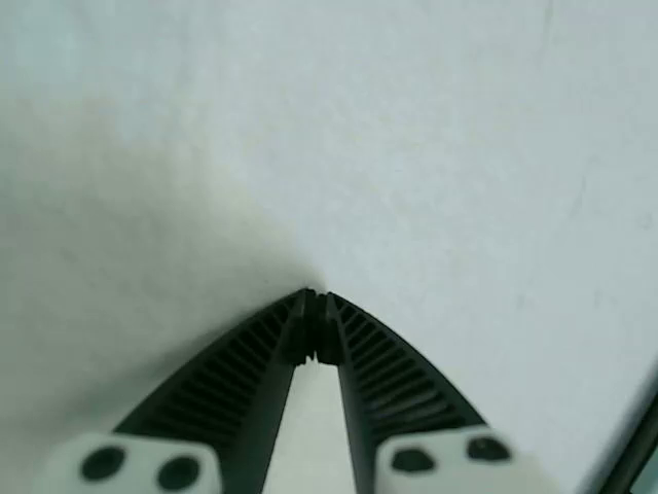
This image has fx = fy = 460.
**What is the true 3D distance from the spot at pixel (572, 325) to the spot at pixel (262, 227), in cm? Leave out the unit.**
15.3

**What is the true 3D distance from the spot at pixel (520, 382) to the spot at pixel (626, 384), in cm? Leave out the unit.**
8.8

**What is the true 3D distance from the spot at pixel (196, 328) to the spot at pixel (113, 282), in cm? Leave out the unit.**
2.5

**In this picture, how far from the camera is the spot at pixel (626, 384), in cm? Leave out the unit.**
24.9

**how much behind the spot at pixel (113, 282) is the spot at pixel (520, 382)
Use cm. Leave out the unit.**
9.2

